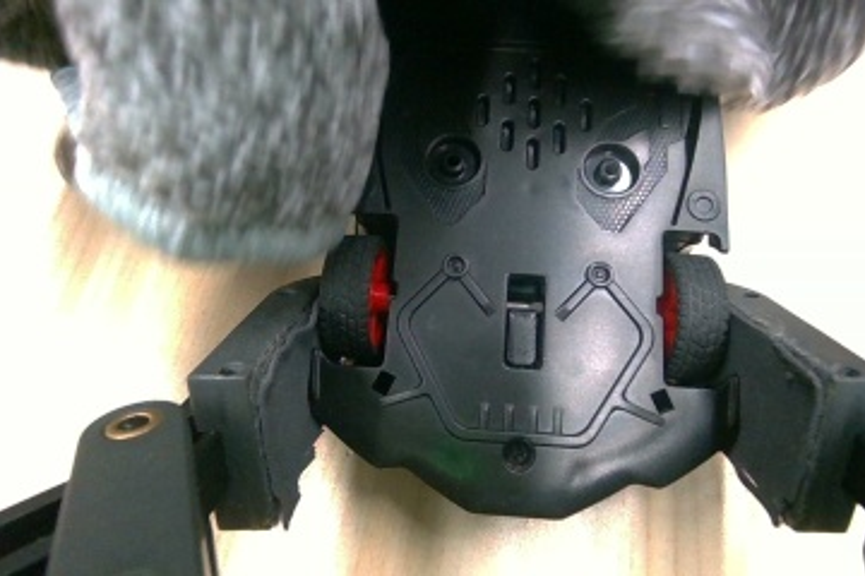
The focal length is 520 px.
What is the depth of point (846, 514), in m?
0.07
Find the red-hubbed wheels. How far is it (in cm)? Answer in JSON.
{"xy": [354, 301], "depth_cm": 8.1}
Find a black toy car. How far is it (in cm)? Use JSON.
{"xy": [525, 229], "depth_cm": 8.3}
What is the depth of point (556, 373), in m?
0.08
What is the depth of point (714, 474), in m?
0.10
